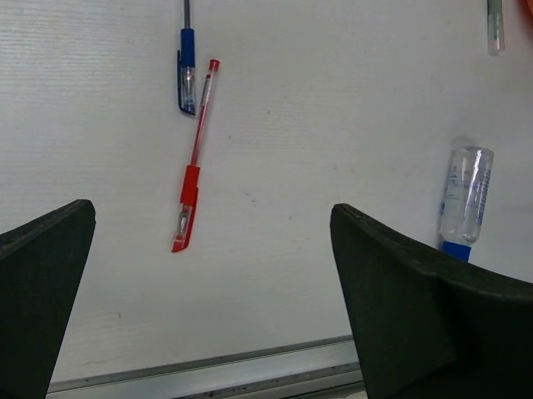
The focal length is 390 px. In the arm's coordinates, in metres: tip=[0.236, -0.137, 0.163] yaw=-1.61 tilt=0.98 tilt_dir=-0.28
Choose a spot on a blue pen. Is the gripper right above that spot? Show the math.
Blue pen: pixel (186, 36)
Spot straight below the gripper: (151, 197)
Gap right in the image ≈ 0.022 m
Gap up in the image ≈ 0.121 m
Image right, in the arm's axes = (cos(yaw), sin(yaw)) = (cos(-1.61), sin(-1.61)) = (-0.039, -0.999)
Image up, in the arm's axes = (-sin(yaw), cos(yaw)) = (0.999, -0.039)
Move = gap right × image right + gap up × image up = 0.022 × (-0.039, -0.999) + 0.121 × (0.999, -0.039) = (0.120, -0.027) m
Target = tip + move = (0.236, -0.137) + (0.120, -0.027) = (0.356, -0.164) m
Length of the move = √(0.120² + (-0.027)²) = 0.123 m
Lined up (within 0.02 m)? 0.123 ≥ 0.02, so no
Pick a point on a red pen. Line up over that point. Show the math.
Red pen: pixel (189, 188)
Spot straight below the gripper: (151, 197)
Gap right in the image ≈ 0.028 m
Gap up in the image ≈ 0.007 m
Image right, in the arm's axes = (cos(yaw), sin(yaw)) = (cos(-1.61), sin(-1.61)) = (-0.039, -0.999)
Image up, in the arm's axes = (-sin(yaw), cos(yaw)) = (0.999, -0.039)
Move = gap right × image right + gap up × image up = 0.028 × (-0.039, -0.999) + 0.007 × (0.999, -0.039) = (0.006, -0.028) m
Target = tip + move = (0.236, -0.137) + (0.006, -0.028) = (0.242, -0.165) m
Length of the move = √(0.006² + (-0.028)²) = 0.029 m
Lined up before moving (within 0.02 m)? 0.029 ≥ 0.02, so no
